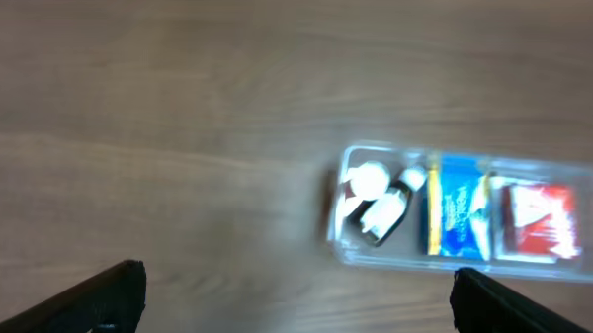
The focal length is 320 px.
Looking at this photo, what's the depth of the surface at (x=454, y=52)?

49.7 cm

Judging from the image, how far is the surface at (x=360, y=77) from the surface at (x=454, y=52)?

15.9 cm

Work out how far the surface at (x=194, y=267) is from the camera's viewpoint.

42.0 cm

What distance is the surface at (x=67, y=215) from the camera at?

41.9 cm

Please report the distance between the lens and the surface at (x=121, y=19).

46.8 cm

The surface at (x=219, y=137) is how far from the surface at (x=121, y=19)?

23.3 cm

